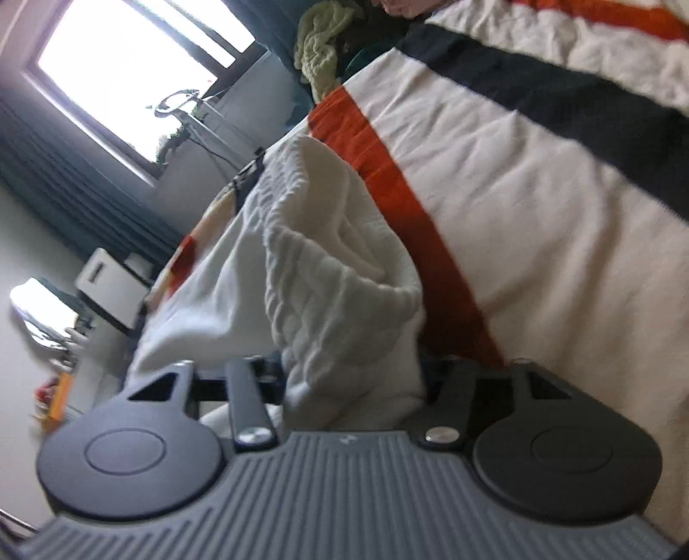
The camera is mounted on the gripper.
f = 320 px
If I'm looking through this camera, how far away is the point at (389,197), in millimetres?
275 millimetres.
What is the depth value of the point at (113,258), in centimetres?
134.5 centimetres.
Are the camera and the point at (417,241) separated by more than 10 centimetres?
Yes.
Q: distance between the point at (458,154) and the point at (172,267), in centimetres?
63.7 centimetres.
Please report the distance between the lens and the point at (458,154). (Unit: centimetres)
24.3 centimetres.
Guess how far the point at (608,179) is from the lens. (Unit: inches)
5.2 inches.
